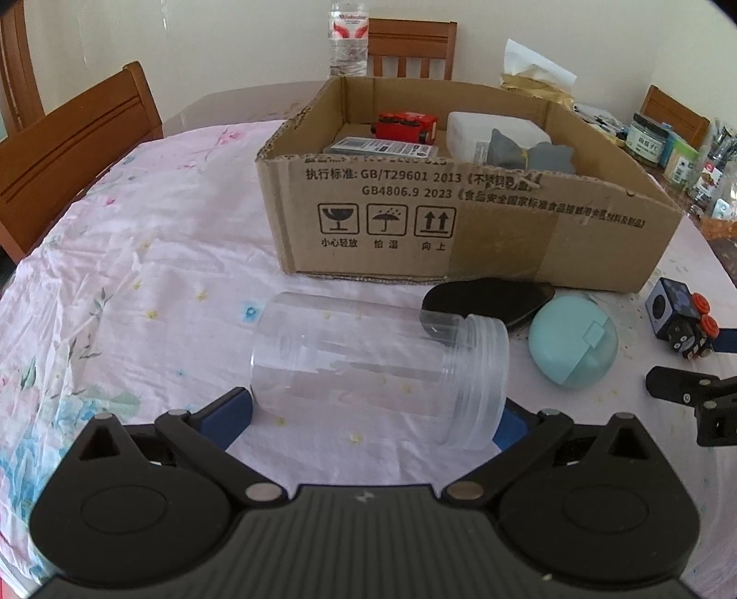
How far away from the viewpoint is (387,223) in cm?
16.7

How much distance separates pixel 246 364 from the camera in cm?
16.3

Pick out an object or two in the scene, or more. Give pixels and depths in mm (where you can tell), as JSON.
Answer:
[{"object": "cardboard box", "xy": [461, 231], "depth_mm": 168}, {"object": "red toy", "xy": [405, 126], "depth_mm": 274}, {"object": "clear plastic jar", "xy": [377, 363]}, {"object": "flowered tablecloth", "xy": [139, 258], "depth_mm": 212}, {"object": "wooden chair", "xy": [78, 143]}, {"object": "flat grey packet", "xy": [382, 147], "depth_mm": 256}]

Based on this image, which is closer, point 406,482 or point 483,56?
point 406,482

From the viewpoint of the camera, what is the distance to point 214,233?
228 millimetres

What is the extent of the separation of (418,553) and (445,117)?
1.286 feet

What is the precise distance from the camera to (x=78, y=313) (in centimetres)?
17.7

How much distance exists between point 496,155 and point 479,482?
21.2 centimetres

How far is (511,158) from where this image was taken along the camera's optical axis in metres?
0.204

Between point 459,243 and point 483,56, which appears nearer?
point 459,243

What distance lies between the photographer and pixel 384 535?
0.048 metres

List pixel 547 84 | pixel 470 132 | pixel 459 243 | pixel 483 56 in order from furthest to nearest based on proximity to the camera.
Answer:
pixel 483 56 → pixel 547 84 → pixel 470 132 → pixel 459 243

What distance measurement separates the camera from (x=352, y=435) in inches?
5.49

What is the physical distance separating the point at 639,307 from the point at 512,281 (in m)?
0.113

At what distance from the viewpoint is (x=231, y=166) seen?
30.0cm

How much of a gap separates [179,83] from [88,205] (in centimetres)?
121.5

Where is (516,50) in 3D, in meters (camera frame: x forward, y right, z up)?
(0.397, 0.246, 0.418)

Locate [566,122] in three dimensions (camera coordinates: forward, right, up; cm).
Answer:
(27.5, 21.2, 19.6)
